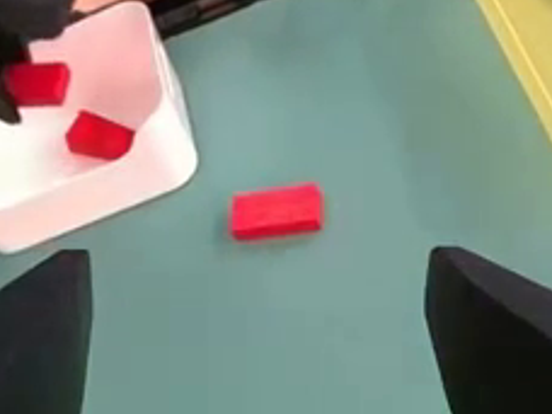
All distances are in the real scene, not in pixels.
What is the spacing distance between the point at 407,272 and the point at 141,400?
0.185 m

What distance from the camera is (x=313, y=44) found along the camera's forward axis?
0.632 metres

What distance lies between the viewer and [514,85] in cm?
55.1

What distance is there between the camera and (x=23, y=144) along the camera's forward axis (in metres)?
0.650

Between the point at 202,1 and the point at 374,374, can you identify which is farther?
the point at 202,1

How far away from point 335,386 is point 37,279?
0.396 metres

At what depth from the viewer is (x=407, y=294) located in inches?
19.24

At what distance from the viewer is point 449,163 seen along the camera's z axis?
20.92 inches

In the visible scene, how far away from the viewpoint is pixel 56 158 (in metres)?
0.642

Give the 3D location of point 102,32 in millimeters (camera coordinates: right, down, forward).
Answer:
(-139, -140, 615)

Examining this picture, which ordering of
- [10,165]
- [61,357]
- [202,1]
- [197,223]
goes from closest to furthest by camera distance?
[61,357], [197,223], [10,165], [202,1]

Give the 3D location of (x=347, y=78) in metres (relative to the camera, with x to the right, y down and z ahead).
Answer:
(0.053, -0.098, 0.600)

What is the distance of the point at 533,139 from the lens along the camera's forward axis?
1.717 feet

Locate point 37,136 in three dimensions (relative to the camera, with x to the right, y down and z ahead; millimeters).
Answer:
(-203, -60, 654)

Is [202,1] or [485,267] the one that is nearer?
[485,267]

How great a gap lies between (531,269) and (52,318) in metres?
0.427

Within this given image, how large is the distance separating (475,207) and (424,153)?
0.055 metres

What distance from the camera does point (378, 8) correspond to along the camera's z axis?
63.1cm

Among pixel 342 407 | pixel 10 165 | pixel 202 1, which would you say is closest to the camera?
pixel 342 407

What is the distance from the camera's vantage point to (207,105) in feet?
2.070

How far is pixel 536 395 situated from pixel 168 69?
52.7 cm

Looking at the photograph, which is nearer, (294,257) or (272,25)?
(294,257)

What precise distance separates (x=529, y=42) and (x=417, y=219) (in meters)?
0.159
